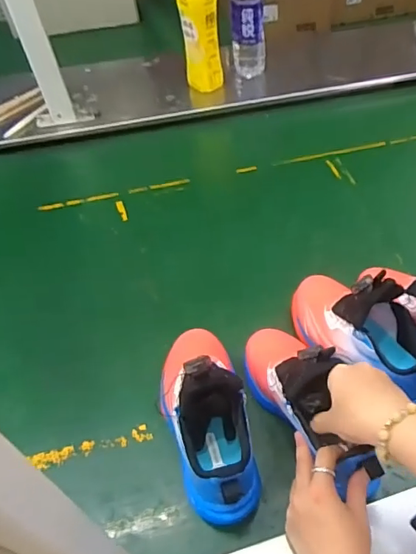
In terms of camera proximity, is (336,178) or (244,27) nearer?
(336,178)

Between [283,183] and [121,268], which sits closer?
[121,268]

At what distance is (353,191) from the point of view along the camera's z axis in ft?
2.737

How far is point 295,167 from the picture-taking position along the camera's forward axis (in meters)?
0.909

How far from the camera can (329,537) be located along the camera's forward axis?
36.5cm

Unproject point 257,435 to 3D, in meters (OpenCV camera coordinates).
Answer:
(0.056, 0.185, 0.533)

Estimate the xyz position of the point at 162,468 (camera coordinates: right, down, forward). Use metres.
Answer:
(-0.051, 0.215, 0.524)

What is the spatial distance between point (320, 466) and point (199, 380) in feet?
0.455

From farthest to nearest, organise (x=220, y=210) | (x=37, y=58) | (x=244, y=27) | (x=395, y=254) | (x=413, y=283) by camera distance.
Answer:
(x=244, y=27) > (x=37, y=58) > (x=220, y=210) > (x=395, y=254) > (x=413, y=283)

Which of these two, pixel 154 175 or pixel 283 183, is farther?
pixel 154 175

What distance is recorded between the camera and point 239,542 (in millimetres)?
464

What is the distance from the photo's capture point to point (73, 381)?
629mm

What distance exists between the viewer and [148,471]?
1.725 feet

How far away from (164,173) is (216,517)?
0.727m

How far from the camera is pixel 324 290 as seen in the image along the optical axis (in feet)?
1.993

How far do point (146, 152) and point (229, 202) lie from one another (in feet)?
0.812

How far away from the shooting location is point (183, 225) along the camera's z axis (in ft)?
2.678

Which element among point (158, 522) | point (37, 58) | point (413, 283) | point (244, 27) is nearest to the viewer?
point (158, 522)

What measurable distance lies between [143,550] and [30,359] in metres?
0.309

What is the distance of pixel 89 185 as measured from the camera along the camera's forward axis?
976 mm

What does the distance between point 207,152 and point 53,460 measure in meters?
0.678

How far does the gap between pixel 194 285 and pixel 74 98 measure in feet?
1.803

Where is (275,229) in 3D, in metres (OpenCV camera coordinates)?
(0.112, -0.073, 0.789)
